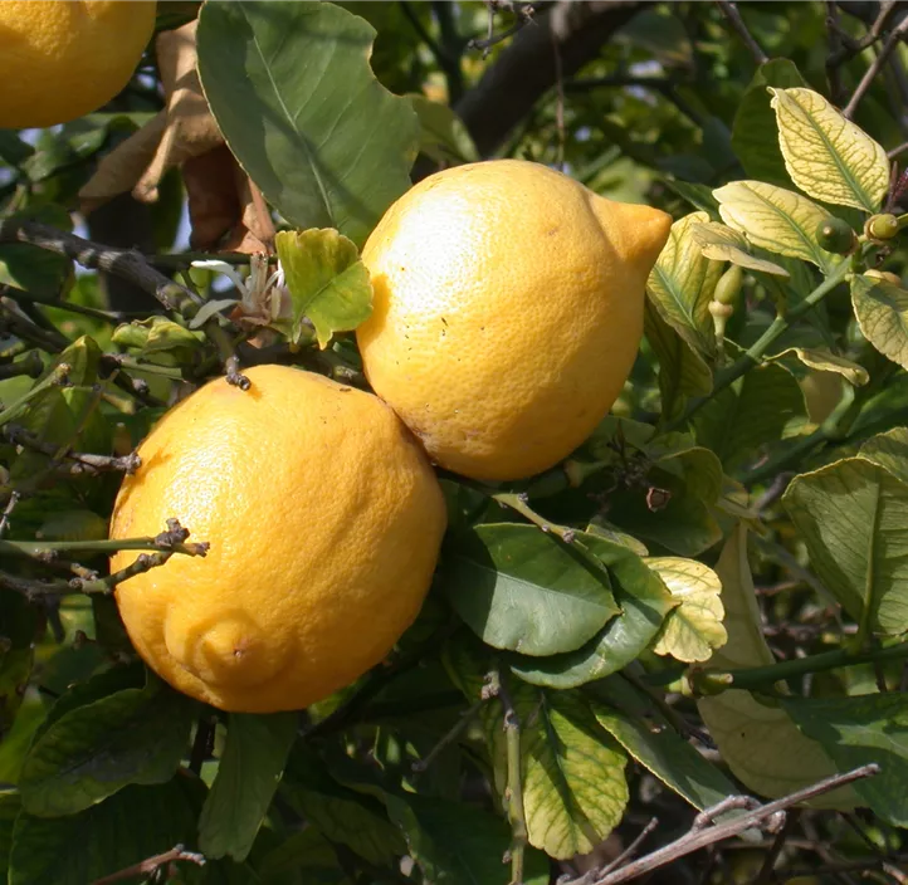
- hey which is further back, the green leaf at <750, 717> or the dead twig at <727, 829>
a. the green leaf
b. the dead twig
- a
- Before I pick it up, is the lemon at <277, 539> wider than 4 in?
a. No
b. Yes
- a
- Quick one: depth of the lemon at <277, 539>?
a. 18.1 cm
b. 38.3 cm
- b
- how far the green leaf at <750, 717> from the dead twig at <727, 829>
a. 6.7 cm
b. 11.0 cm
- b
